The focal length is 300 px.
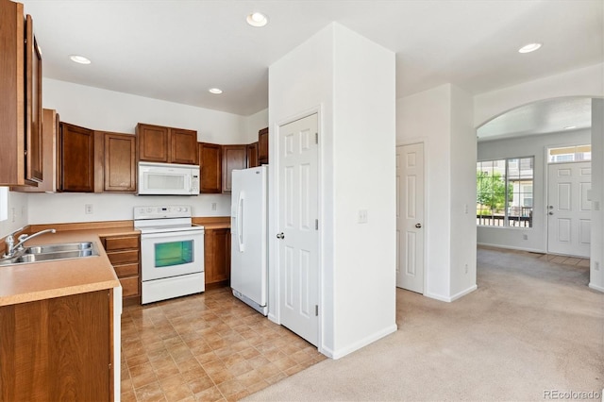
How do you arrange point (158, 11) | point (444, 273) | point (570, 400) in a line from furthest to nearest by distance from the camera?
point (444, 273) → point (158, 11) → point (570, 400)

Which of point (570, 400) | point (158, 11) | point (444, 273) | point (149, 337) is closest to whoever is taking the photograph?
point (570, 400)

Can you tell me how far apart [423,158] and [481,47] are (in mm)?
1403

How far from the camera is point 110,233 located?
3.43 meters

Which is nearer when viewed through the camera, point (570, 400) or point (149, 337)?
point (570, 400)

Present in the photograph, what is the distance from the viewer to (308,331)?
2633 mm

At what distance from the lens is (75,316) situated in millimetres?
1430

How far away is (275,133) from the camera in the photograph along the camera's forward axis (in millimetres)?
3021

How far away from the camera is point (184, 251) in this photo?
385cm

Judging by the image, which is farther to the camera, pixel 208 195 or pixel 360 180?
pixel 208 195

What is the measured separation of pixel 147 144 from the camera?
377 cm

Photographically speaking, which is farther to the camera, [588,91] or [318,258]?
[588,91]

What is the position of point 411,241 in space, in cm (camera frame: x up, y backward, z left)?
(-54, -401, -146)

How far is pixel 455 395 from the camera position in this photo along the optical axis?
75.3 inches

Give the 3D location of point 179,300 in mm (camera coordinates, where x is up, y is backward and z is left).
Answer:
(-1234, -3711, 1515)

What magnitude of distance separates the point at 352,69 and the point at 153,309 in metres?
3.29

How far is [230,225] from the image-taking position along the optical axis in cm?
423

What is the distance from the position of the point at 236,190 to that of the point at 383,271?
197 centimetres

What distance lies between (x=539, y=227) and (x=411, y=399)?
653 centimetres

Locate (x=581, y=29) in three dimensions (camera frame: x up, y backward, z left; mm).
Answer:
(1411, -2467, -2305)

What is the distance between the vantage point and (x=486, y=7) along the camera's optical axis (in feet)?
7.11

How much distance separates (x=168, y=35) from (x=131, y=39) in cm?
35

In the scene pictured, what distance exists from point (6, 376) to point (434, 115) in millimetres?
4219
